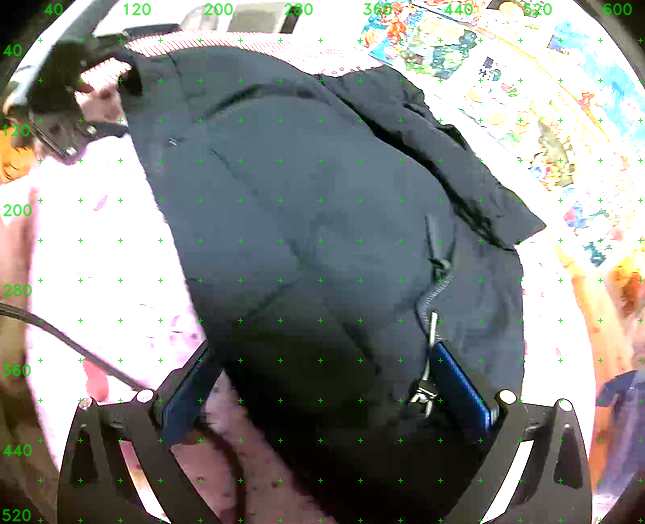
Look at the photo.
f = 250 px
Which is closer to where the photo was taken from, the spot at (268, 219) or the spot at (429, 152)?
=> The spot at (268, 219), I think.
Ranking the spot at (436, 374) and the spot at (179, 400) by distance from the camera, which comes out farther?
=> My answer is the spot at (436, 374).
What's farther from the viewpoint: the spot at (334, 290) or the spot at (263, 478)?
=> The spot at (334, 290), by depth.
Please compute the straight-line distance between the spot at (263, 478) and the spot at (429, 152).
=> approx 40.2 centimetres
